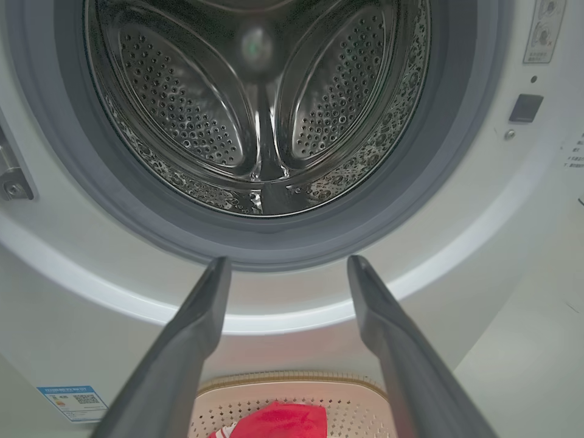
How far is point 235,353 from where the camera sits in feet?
1.098

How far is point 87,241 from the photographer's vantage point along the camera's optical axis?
0.818 feet

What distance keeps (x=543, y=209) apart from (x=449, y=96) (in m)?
0.145

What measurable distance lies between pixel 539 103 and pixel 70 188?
0.368 metres

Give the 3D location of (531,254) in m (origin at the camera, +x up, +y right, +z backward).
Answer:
(-0.037, 0.248, -0.306)

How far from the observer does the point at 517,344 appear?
0.590 meters

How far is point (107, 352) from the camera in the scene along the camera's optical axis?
30.8 centimetres

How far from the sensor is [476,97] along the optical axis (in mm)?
216

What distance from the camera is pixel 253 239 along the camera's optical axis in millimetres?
289

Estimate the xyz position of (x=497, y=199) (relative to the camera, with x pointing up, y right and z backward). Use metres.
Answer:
(0.018, 0.190, -0.275)

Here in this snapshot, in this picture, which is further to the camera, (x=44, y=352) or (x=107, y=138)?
(x=44, y=352)

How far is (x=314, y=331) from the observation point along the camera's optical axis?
327mm

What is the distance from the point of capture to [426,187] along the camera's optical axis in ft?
0.845

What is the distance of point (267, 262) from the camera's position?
0.933 ft

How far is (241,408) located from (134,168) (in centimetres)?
31.2

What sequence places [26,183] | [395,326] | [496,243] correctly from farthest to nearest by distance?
1. [496,243]
2. [26,183]
3. [395,326]

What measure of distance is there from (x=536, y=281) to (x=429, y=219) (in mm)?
694

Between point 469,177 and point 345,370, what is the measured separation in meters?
0.278

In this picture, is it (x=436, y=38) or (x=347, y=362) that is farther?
(x=347, y=362)

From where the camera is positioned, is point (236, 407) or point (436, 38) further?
point (236, 407)

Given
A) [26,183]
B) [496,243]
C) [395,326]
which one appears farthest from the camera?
[496,243]

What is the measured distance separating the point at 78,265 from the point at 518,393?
0.680 meters

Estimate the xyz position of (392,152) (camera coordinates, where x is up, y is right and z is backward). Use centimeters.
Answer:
(6.2, 9.7, -28.5)
